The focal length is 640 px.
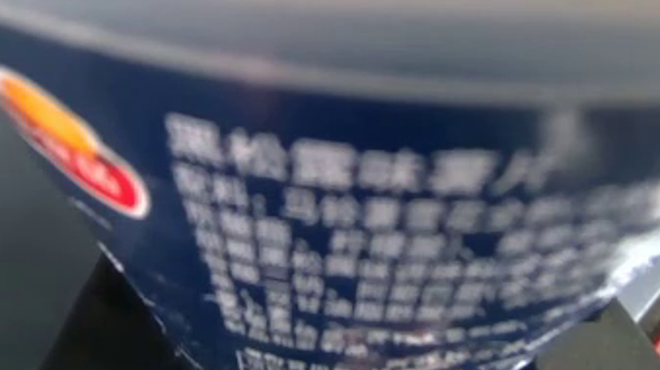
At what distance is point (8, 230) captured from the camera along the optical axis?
0.800 ft

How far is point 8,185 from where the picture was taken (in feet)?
0.832

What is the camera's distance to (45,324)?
22.7 centimetres

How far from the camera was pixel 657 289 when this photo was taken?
0.276 m
